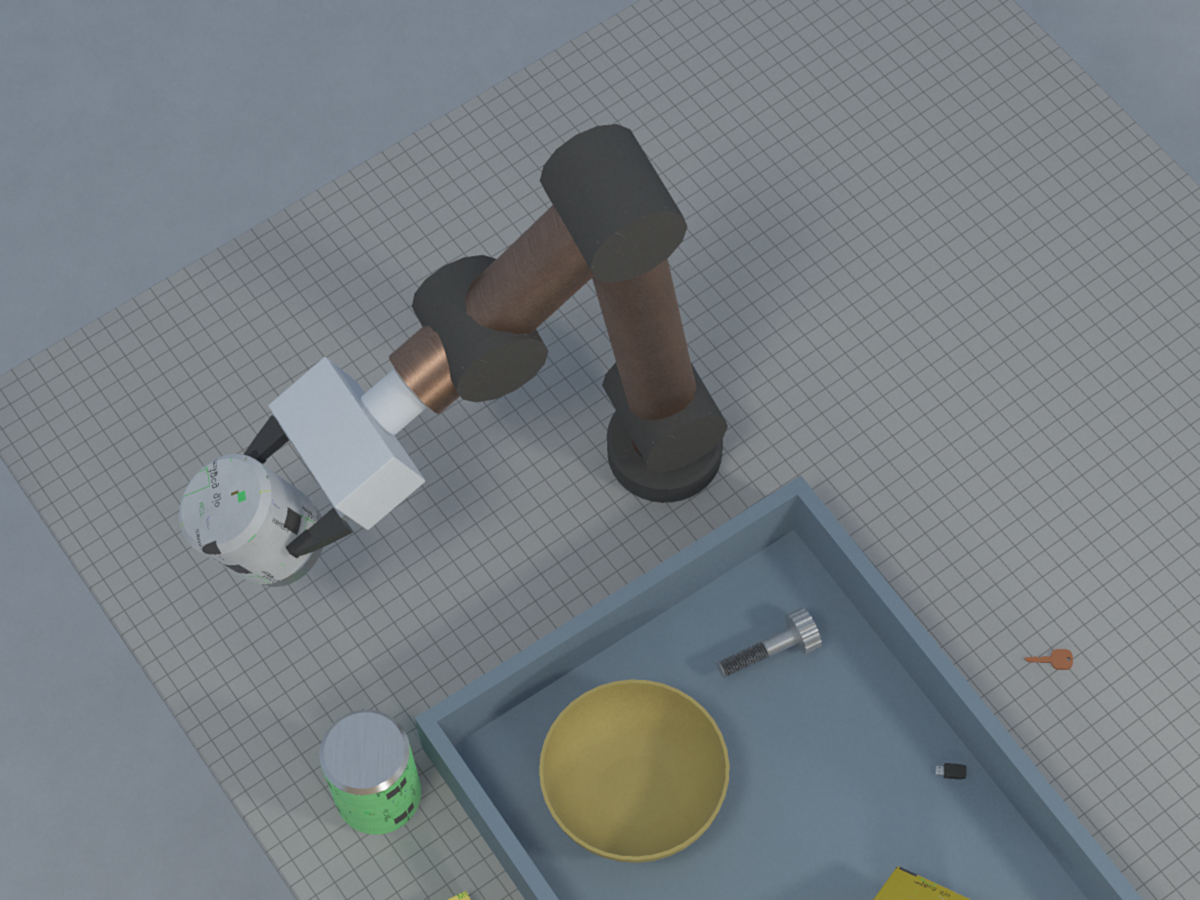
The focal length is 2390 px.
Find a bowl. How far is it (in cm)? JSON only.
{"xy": [634, 770], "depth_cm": 205.1}
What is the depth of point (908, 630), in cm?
203.1
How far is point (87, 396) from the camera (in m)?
2.24
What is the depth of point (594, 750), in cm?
205.4
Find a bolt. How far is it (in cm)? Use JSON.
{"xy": [783, 640], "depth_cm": 207.9}
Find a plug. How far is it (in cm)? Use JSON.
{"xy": [951, 771], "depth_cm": 204.0}
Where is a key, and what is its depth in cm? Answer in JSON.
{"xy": [1055, 659], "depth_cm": 209.2}
